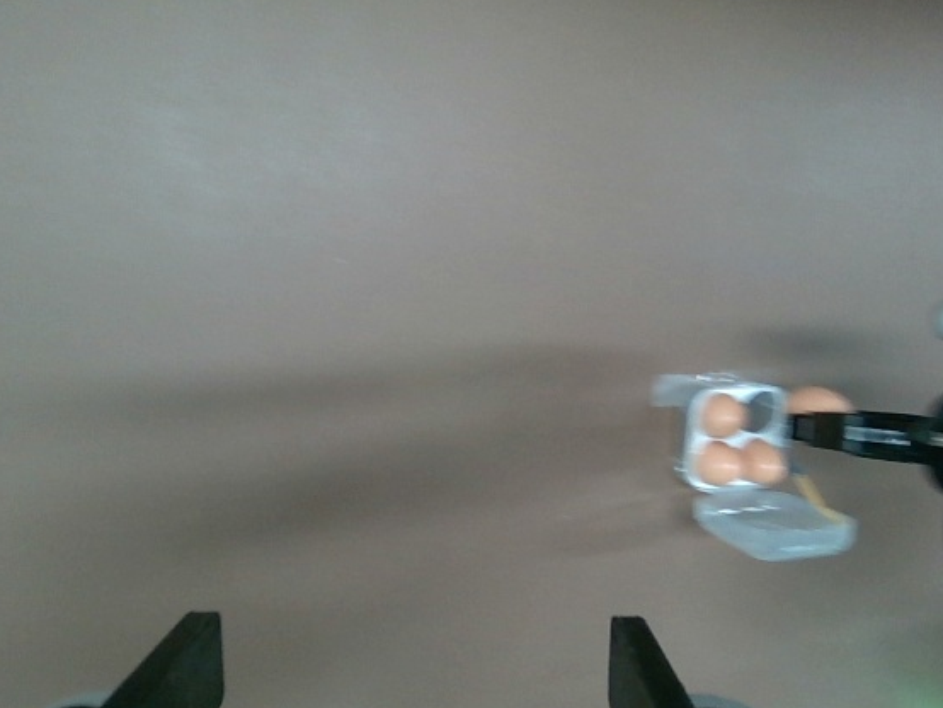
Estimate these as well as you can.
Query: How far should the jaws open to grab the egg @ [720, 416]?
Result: 42 mm.
